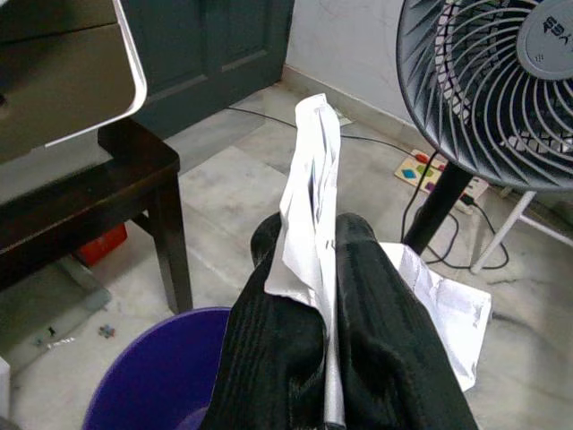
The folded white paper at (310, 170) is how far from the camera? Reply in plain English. The range from the camera to the folded white paper at (310, 170) is 0.080 m.
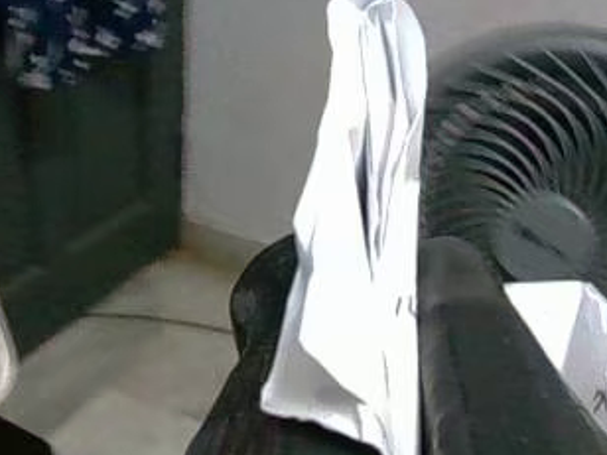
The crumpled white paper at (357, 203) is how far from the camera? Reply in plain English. The range from the camera to the crumpled white paper at (357, 203) is 0.074 m.
